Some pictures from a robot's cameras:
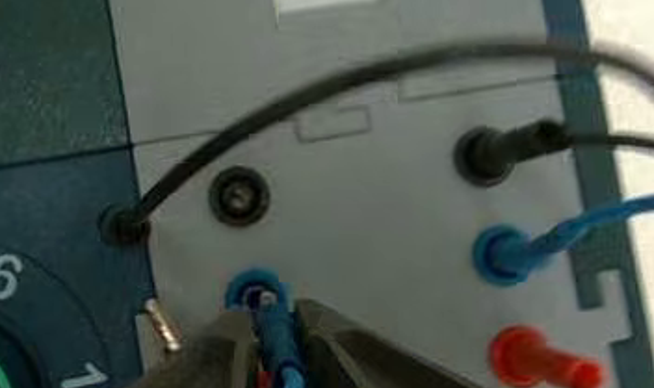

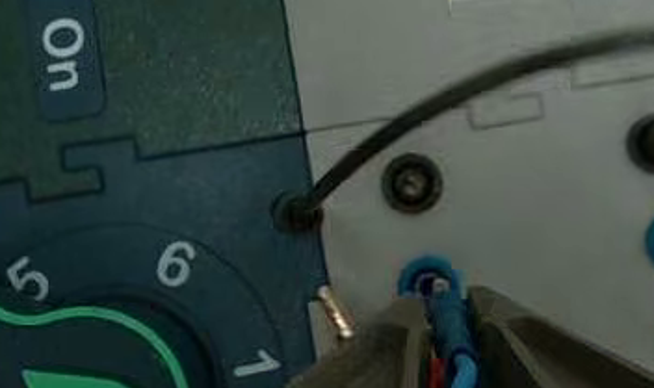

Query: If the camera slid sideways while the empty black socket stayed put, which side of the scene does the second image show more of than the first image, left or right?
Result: left
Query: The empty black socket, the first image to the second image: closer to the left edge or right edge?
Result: right edge
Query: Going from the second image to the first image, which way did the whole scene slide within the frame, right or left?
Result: left
